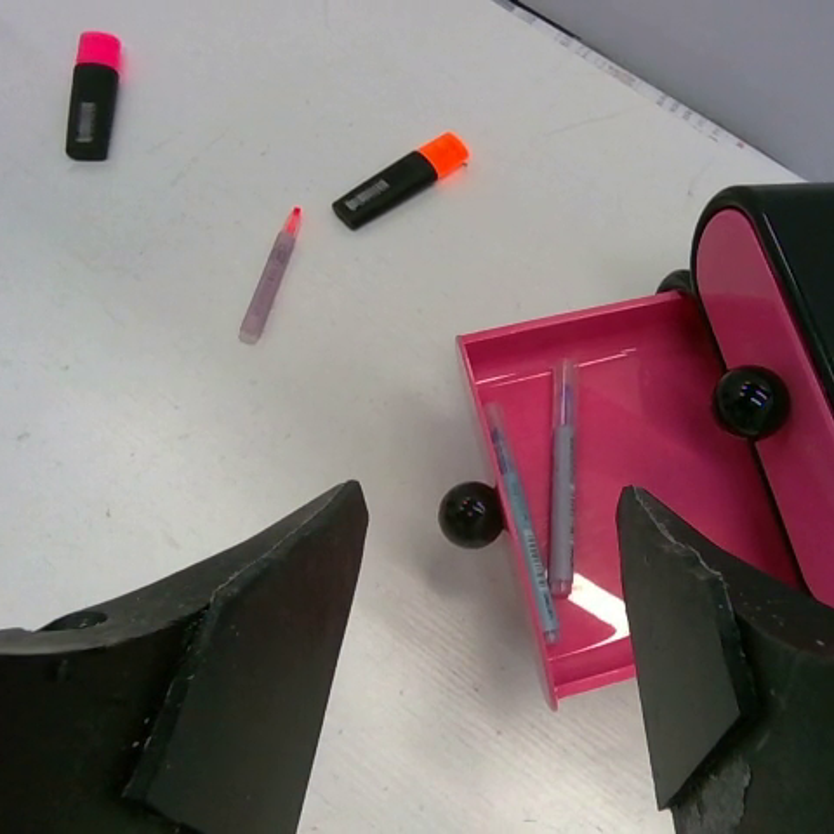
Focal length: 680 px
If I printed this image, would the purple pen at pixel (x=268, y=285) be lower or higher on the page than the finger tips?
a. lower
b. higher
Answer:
b.
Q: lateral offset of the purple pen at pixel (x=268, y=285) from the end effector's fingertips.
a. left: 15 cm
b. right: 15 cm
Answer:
a.
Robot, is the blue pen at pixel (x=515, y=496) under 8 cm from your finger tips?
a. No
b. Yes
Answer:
a.
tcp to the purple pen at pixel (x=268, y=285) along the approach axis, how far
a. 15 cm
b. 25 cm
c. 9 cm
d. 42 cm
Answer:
b.
